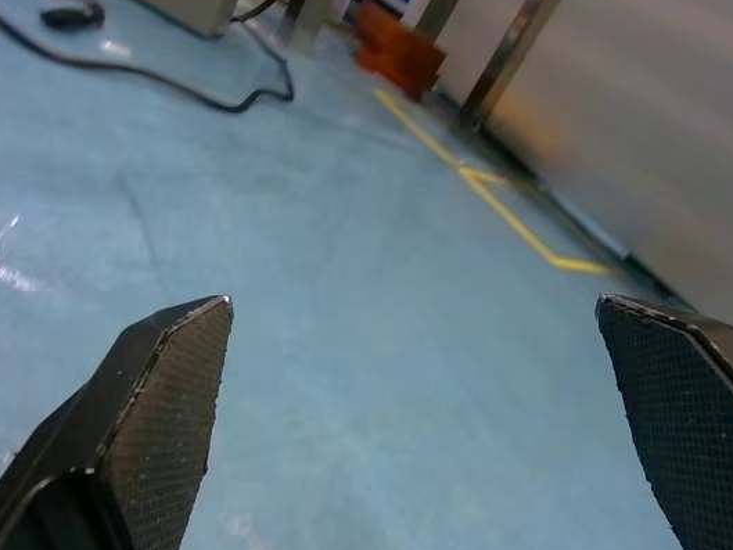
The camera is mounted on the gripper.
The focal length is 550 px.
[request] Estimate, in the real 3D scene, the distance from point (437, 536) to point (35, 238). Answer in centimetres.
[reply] 23 centimetres
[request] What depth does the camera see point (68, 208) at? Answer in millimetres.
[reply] 286 millimetres
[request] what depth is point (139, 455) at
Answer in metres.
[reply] 0.07 metres
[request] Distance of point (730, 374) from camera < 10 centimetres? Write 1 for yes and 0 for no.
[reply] 1
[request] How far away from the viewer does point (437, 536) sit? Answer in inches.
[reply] 9 inches
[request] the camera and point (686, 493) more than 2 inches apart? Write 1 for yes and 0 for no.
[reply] 1
